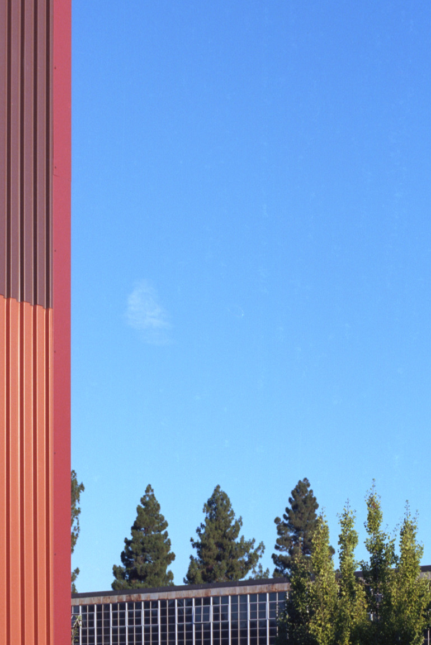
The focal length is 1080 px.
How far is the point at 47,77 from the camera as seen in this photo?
628 inches

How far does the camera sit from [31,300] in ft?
49.5

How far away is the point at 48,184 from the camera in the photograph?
15.6 m

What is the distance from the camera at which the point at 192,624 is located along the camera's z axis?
51.9m

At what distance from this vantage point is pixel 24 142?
15.4 m

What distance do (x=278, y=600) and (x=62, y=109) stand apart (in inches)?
1410

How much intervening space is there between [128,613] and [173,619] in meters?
3.07

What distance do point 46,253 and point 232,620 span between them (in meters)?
37.7

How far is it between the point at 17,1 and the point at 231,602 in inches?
1536

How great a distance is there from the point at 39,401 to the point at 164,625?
4072cm

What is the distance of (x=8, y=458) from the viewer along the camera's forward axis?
14.3 metres

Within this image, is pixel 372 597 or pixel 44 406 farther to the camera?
pixel 372 597

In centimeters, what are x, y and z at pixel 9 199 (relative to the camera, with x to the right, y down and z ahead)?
(-289, -173, 1509)

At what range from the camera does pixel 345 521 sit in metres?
31.7

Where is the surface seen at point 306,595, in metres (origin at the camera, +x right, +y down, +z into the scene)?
(2.65, 7.95, 31.60)

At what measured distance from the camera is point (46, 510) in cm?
1460

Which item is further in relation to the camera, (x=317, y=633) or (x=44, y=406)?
(x=317, y=633)

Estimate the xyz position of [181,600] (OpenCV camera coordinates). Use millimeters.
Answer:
(-1633, 13499, 52638)

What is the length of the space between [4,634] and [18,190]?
6.04 metres

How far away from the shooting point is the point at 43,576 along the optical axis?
14.4 m
